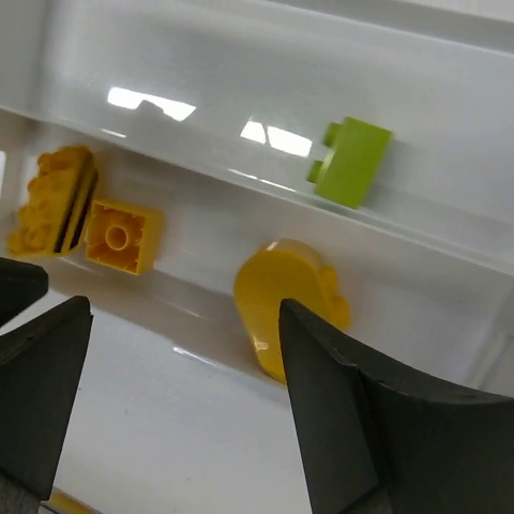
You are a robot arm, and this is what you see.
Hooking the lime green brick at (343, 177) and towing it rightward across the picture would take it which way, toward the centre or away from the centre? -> away from the centre
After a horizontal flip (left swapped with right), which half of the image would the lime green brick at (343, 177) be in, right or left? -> left
